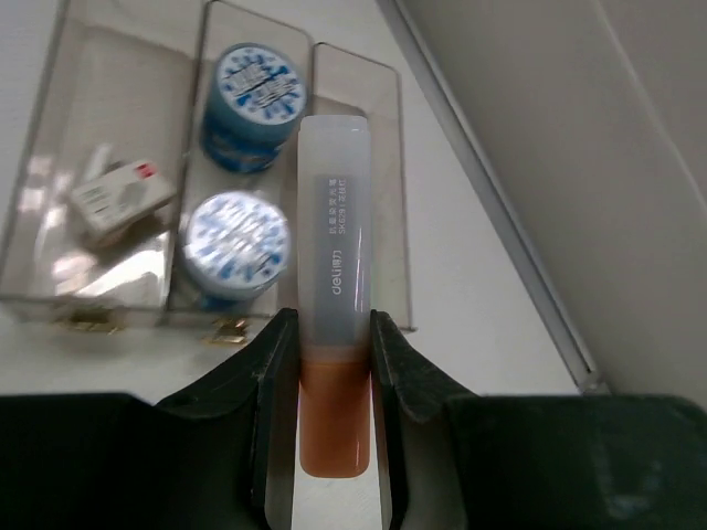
the orange highlighter, width
0.021 metres
Give me the longest visible dimension of the orange highlighter.
0.110 metres
